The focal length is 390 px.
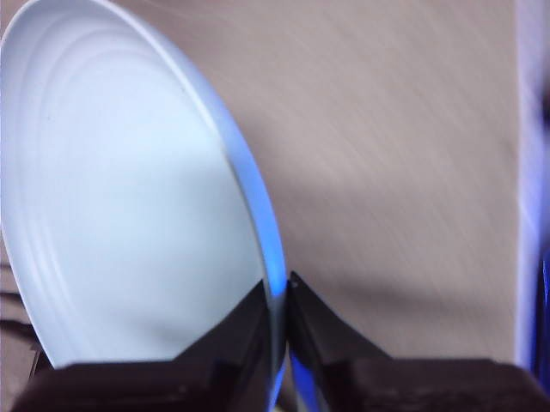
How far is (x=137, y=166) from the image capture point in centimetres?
16.7

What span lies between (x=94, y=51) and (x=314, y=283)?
0.618 ft

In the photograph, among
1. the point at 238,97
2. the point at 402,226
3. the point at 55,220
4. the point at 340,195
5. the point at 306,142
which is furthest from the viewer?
the point at 238,97

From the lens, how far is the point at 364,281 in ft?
0.831

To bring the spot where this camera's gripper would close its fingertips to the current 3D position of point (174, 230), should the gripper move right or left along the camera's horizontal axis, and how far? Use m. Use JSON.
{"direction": "left", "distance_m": 0.046}

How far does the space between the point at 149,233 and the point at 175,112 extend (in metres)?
0.061

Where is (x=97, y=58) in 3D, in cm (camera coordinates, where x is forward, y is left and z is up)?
(15.5, 7.3, 5.8)

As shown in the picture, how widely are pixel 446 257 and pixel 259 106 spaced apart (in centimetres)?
18.5

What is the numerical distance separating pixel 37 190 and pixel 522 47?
0.290 m

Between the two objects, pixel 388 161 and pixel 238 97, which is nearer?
pixel 388 161

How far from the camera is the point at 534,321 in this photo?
20.9cm

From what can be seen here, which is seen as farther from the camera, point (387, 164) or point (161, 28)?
point (161, 28)

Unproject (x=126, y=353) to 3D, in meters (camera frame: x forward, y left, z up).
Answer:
(0.195, 0.077, -0.073)

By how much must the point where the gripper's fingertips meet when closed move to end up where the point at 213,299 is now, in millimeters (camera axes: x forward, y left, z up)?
(34, 28, -8)

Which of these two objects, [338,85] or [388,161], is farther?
[338,85]

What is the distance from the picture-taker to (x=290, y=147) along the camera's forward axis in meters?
0.297

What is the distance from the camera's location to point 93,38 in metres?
0.150

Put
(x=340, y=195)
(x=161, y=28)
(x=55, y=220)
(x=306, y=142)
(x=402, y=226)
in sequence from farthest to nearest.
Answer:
(x=161, y=28)
(x=306, y=142)
(x=340, y=195)
(x=402, y=226)
(x=55, y=220)

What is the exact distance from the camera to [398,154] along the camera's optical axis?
10.15 inches

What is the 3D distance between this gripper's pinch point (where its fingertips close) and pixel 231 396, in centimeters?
5.7

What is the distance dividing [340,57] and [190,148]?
191mm

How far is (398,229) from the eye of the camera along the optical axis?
249 millimetres

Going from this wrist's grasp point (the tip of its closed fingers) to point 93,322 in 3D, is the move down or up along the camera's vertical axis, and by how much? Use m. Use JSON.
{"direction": "down", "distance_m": 0.032}

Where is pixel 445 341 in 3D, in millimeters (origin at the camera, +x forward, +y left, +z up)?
(227, -95, -78)

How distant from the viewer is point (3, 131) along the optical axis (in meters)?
0.199

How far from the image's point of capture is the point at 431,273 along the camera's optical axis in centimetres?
23.7
